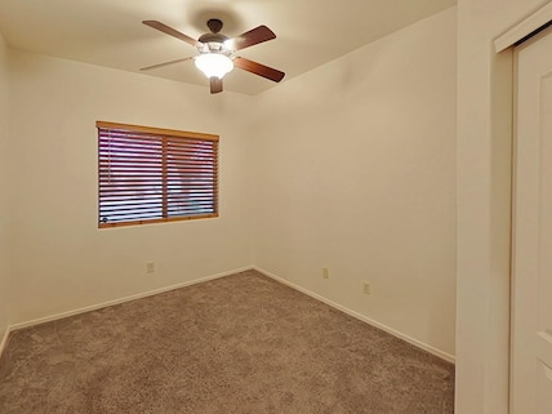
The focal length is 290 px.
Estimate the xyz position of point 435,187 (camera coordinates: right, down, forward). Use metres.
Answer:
(1.20, -0.15, 2.28)

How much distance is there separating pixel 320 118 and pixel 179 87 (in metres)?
1.74

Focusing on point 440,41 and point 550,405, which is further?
point 440,41

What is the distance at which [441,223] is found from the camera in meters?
2.26

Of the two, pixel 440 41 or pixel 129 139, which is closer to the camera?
pixel 440 41

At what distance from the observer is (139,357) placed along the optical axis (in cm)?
211

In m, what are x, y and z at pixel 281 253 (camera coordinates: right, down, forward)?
(0.05, 0.61, 3.77)

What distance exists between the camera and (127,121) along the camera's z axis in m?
3.05

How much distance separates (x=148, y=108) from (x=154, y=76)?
1.23 ft

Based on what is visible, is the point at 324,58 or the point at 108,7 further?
the point at 324,58

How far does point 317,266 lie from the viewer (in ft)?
10.8

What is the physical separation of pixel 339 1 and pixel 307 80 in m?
1.26

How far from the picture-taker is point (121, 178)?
10.1ft

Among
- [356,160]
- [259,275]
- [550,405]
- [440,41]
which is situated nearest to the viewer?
[550,405]

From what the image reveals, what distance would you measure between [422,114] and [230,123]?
2419mm

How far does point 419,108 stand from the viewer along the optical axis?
2.34 meters

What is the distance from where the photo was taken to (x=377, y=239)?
2690 millimetres

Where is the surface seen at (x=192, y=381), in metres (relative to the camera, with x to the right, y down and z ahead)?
(-0.57, 1.17, 1.90)

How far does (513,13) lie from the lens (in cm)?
105

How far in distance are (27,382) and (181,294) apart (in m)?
1.60

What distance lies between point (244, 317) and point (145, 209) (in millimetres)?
1689

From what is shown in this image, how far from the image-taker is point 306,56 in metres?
2.86

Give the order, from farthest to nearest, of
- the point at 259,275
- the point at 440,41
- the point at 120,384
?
the point at 259,275 → the point at 440,41 → the point at 120,384
